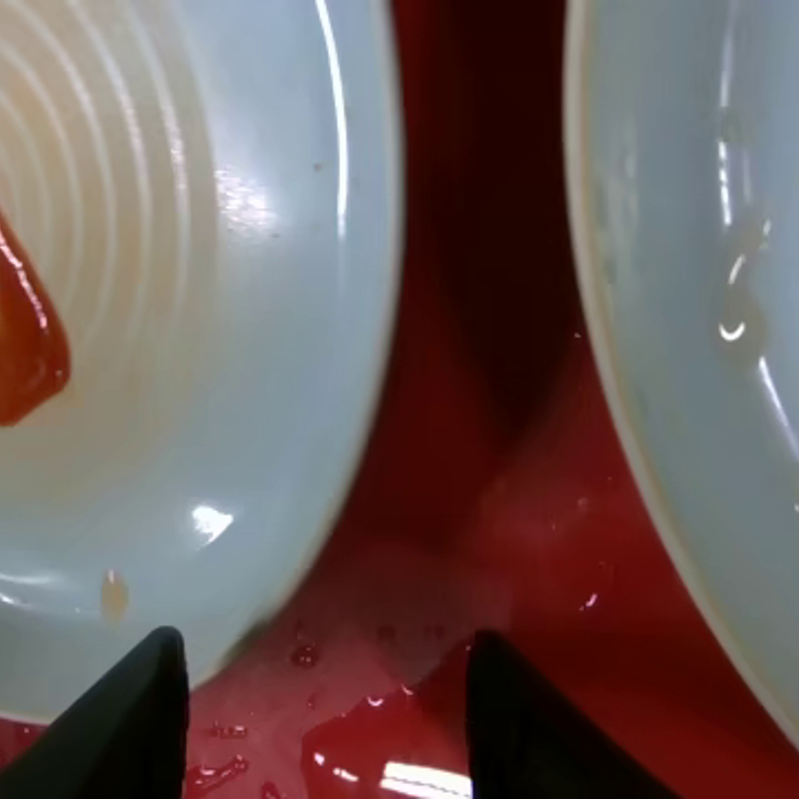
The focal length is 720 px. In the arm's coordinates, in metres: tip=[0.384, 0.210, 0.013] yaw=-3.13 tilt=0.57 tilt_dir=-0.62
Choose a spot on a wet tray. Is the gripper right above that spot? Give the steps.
Wet tray: pixel (489, 513)
Spot straight below the gripper: (386, 607)
Gap right in the image ≈ 0.016 m
Gap up in the image ≈ 0.017 m
Image right, in the arm's axes = (cos(yaw), sin(yaw)) = (cos(-3.13), sin(-3.13)) = (-1.000, -0.012)
Image up, in the arm's axes = (-sin(yaw), cos(yaw)) = (0.012, -1.000)
Move = gap right · image right + gap up · image up = 0.016 · (-1.000, -0.012) + 0.017 · (0.012, -1.000) = (-0.016, -0.017) m
New position = tip + move = (0.384, 0.210) + (-0.016, -0.017) = (0.368, 0.193) m
Distance to move = √((-0.016)² + (-0.017)²) = 0.023 m
Lined up (within 0.02 m)? 0.023 ≥ 0.02, so no
